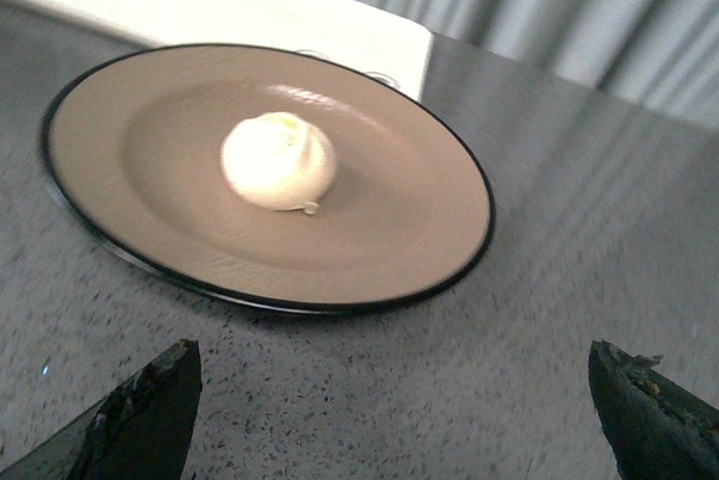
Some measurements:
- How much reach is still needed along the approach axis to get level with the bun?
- 13.8 cm
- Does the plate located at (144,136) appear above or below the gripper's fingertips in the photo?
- above
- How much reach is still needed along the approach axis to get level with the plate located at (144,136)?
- 16.1 cm
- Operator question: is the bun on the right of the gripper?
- no
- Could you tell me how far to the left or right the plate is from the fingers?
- 11.1 cm to the left
